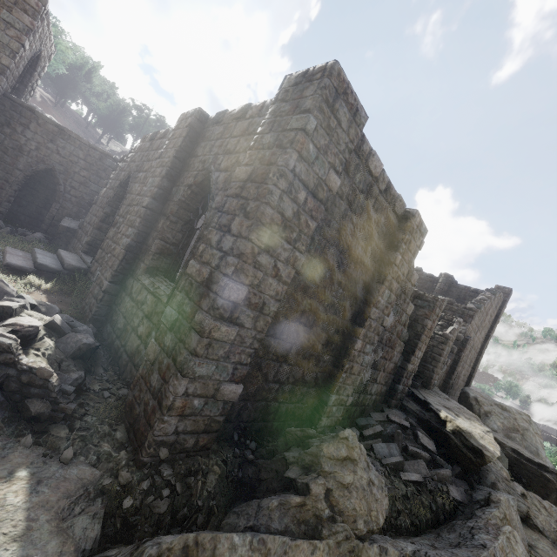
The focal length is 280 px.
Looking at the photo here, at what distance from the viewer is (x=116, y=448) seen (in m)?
4.33

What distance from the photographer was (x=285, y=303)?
18.7 ft

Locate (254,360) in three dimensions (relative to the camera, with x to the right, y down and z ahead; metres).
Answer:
(-0.48, 1.66, 5.63)

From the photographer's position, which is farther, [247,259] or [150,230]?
[150,230]

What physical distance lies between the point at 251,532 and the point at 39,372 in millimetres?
3753

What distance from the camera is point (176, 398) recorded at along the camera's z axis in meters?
4.29

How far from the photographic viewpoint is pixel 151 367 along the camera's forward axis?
4.88m

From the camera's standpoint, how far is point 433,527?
7.57m

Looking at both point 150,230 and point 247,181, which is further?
point 150,230

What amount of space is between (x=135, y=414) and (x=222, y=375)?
1583 mm

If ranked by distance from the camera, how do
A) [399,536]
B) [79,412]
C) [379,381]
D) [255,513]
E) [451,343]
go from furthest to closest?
[451,343] > [379,381] > [399,536] > [79,412] > [255,513]

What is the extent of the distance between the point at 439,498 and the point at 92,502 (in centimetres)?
898

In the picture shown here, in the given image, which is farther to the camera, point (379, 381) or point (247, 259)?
point (379, 381)

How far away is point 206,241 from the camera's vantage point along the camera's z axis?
16.9 ft

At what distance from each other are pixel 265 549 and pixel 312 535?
110 centimetres

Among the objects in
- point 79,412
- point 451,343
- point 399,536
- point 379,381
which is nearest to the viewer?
point 79,412

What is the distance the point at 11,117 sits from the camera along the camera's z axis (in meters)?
13.8

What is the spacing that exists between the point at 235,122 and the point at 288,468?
7.64 m

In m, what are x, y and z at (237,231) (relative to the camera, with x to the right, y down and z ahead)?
(-0.69, -0.80, 4.67)

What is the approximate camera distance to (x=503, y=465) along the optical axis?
14531mm

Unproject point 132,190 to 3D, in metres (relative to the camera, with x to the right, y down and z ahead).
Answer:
(-5.58, -3.38, 10.66)

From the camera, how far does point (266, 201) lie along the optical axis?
4.45 meters

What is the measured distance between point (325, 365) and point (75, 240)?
44.3ft
